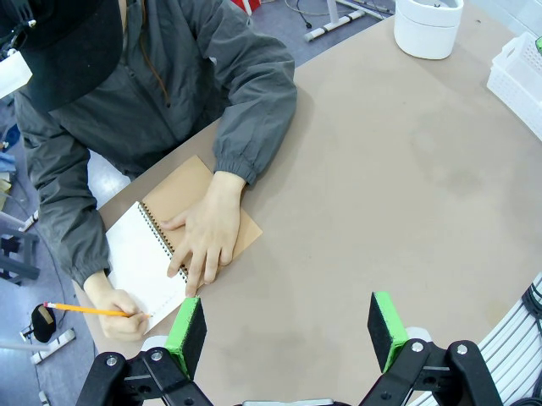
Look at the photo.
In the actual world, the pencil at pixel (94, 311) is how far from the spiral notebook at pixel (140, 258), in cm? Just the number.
12.8
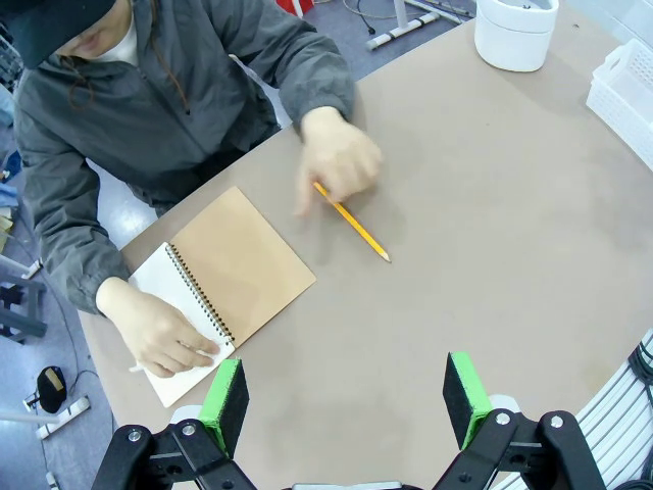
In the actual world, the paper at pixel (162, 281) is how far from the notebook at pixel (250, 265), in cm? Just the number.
14.5
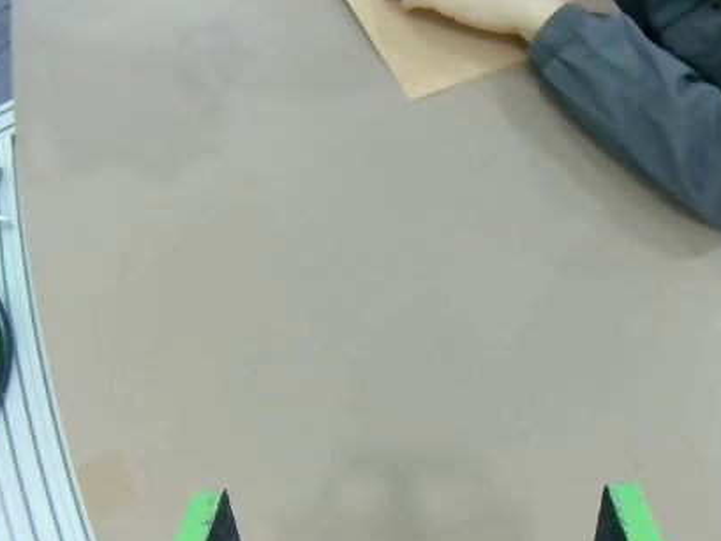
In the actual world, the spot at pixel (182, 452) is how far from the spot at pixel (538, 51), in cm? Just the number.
42.2
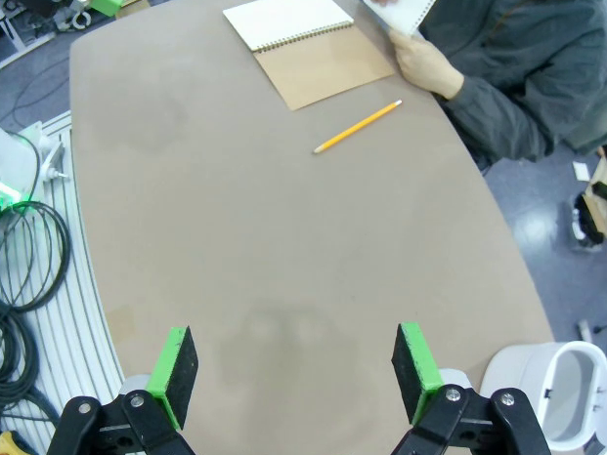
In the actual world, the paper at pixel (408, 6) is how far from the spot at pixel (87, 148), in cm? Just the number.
56.4
